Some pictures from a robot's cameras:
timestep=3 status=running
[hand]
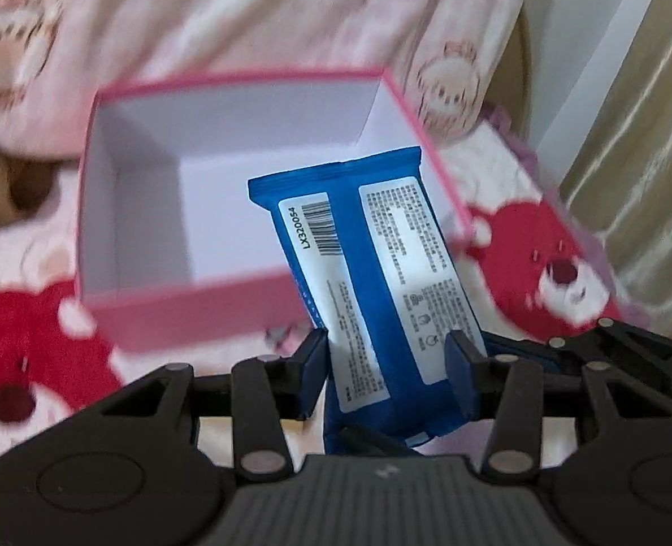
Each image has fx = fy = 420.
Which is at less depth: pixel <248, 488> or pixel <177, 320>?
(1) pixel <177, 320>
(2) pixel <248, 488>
(2)

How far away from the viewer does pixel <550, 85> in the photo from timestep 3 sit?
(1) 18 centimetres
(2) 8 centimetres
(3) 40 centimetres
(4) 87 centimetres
(4)

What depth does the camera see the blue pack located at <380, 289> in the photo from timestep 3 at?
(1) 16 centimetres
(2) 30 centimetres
(1)

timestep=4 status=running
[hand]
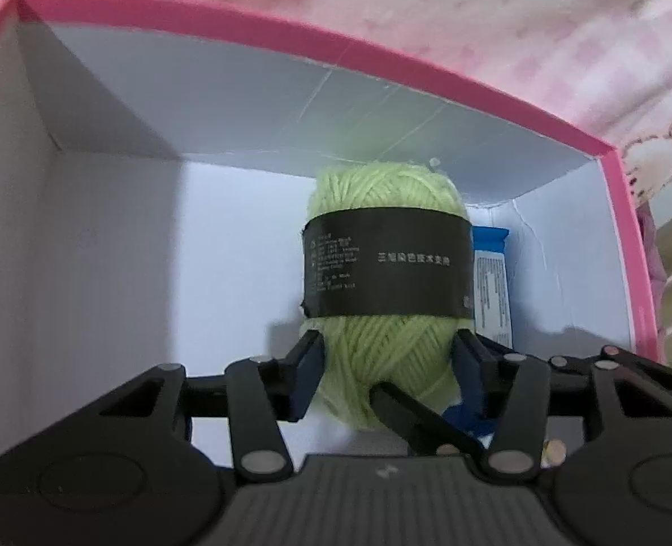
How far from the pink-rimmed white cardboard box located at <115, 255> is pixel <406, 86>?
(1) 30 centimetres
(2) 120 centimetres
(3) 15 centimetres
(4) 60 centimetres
(3)

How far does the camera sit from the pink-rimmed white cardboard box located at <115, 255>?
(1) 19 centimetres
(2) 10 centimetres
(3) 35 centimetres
(1)

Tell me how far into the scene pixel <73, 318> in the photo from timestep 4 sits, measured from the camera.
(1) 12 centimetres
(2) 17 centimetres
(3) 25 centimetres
(2)

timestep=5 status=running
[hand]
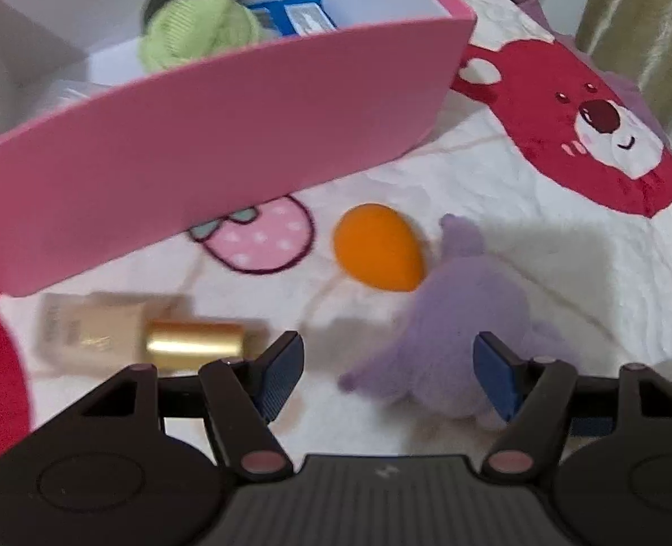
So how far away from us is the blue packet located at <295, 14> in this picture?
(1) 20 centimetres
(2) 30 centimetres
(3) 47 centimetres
(2)

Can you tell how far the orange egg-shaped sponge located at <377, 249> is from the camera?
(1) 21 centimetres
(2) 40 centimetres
(1)

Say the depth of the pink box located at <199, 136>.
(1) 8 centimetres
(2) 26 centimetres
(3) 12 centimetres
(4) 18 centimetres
(4)

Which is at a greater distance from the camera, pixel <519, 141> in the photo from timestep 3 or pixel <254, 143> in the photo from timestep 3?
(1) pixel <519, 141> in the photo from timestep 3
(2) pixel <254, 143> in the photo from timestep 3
(1)

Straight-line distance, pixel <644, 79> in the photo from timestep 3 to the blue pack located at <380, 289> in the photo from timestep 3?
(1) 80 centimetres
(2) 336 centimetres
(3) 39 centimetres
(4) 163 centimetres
(1)

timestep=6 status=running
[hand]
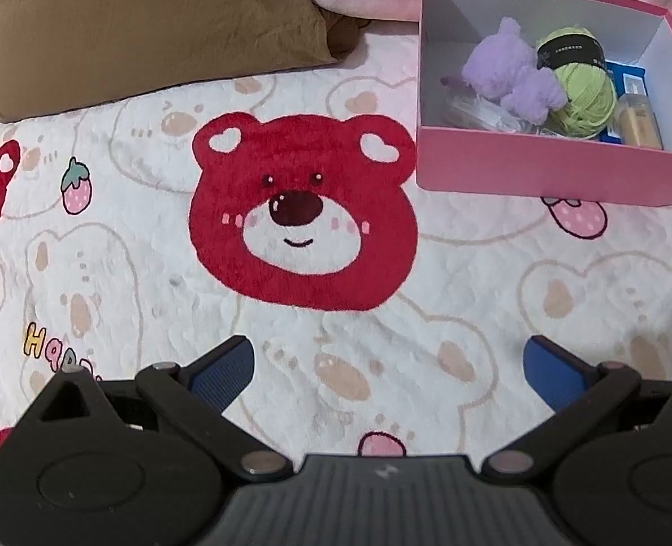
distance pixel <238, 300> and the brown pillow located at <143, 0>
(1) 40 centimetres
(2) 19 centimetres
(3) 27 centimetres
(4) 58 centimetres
(1)

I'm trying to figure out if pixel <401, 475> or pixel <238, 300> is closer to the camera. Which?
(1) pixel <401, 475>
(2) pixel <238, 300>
(1)

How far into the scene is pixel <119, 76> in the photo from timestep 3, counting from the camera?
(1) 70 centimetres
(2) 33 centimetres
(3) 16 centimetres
(2)

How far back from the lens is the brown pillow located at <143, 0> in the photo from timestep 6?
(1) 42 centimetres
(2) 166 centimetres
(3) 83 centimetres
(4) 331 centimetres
(1)

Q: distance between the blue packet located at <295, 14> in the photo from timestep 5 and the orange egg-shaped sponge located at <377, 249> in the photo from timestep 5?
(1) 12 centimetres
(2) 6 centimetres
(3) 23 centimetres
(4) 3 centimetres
(3)

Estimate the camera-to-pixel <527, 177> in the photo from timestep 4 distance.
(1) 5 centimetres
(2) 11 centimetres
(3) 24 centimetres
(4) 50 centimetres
(3)

